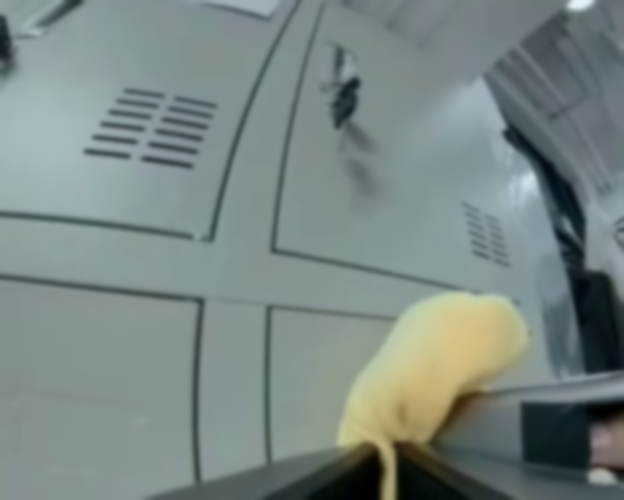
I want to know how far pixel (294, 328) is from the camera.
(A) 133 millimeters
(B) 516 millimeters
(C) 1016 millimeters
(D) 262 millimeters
A
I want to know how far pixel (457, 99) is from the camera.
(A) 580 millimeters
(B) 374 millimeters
B
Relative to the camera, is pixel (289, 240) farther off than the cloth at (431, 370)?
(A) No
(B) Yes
B
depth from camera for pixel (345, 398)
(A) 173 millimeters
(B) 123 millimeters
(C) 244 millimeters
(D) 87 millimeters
B
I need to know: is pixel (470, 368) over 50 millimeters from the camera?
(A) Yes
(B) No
A
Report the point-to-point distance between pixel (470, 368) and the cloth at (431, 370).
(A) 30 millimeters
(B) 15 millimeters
B
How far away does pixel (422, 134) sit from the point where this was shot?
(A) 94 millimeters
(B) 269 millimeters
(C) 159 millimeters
B
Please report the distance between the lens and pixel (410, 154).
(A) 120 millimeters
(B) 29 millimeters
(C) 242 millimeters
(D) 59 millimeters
C
